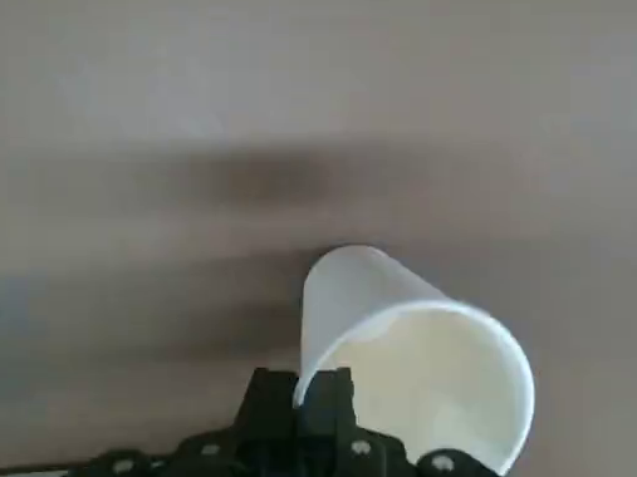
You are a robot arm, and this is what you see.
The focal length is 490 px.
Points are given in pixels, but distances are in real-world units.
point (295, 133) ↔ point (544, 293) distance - 173 mm.
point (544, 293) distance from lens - 285 mm.
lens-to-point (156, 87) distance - 235 mm.
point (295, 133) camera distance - 248 mm.
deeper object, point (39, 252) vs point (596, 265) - Point (596, 265).
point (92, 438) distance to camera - 262 mm.
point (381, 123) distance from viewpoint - 253 mm.
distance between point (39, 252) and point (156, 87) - 100 mm.
